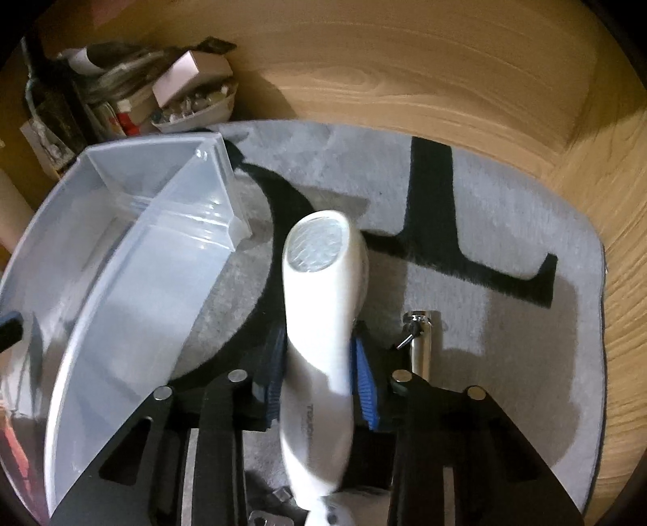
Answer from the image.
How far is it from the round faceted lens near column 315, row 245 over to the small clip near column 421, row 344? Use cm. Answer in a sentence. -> The vector from the round faceted lens near column 315, row 245 to the small clip near column 421, row 344 has a length of 7.1 cm.
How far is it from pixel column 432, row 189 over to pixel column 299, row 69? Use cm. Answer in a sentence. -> The vector from pixel column 432, row 189 to pixel column 299, row 69 has a length of 20.7 cm.
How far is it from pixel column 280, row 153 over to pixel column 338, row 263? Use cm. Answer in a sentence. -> The vector from pixel column 280, row 153 to pixel column 338, row 263 has a length of 15.1 cm.
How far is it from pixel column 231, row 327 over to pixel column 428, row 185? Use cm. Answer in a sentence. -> The vector from pixel column 231, row 327 to pixel column 428, row 185 has a length of 18.0 cm.
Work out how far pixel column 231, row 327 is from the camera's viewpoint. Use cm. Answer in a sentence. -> Pixel column 231, row 327 sits 13.4 cm from the camera.
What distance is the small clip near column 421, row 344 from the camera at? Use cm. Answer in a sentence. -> The camera sees the small clip near column 421, row 344 at a depth of 11.2 cm.
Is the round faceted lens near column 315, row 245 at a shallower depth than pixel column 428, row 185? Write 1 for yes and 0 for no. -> 1
